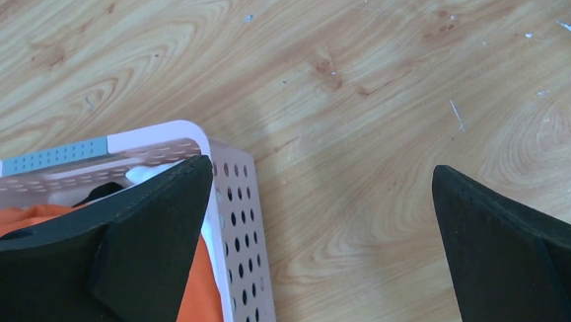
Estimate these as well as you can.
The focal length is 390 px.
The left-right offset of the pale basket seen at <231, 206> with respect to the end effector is 53 millimeters left.
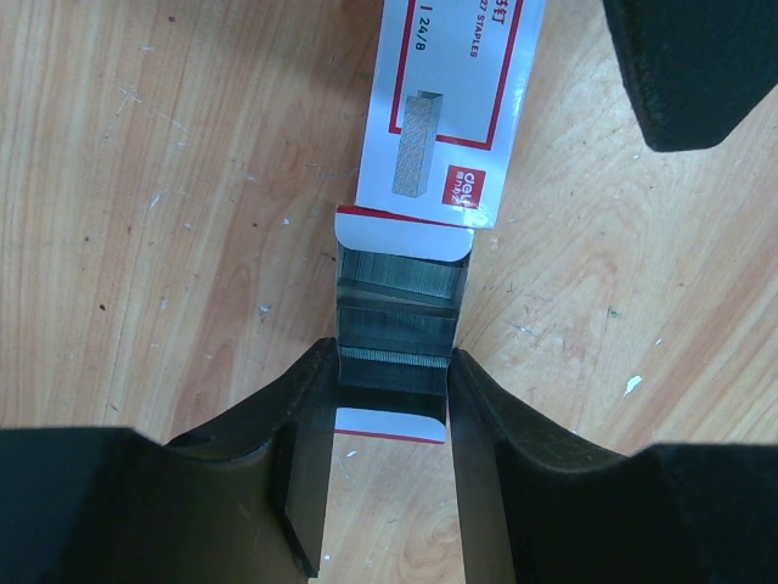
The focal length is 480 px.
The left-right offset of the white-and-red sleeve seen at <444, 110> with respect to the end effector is 12 millimeters right.
